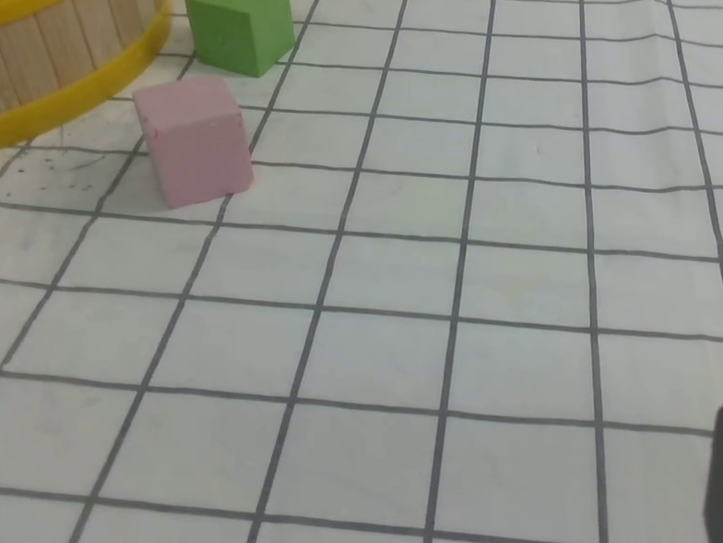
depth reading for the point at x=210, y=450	10.4 inches.
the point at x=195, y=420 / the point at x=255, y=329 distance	1.6 inches.
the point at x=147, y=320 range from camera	12.0 inches.
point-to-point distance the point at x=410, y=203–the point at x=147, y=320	4.4 inches.
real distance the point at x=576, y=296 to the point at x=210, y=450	5.4 inches.
